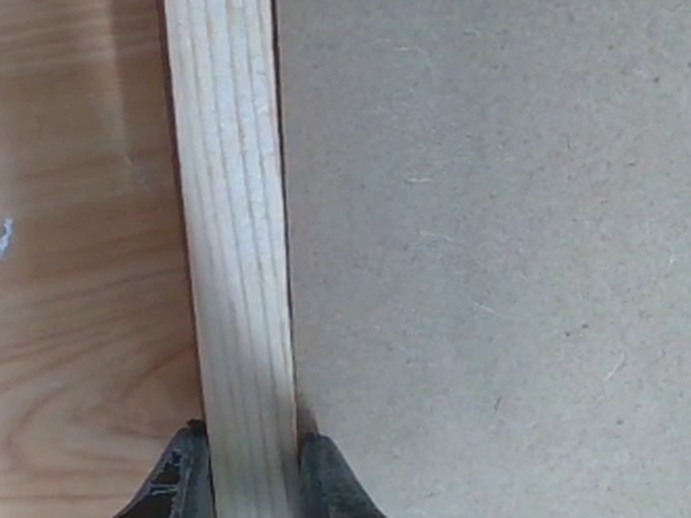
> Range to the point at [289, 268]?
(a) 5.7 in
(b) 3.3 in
a
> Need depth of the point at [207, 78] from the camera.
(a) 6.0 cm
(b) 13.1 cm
b
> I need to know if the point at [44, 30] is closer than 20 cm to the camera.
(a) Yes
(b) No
a
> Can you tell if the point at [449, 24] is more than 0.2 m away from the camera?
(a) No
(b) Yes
a
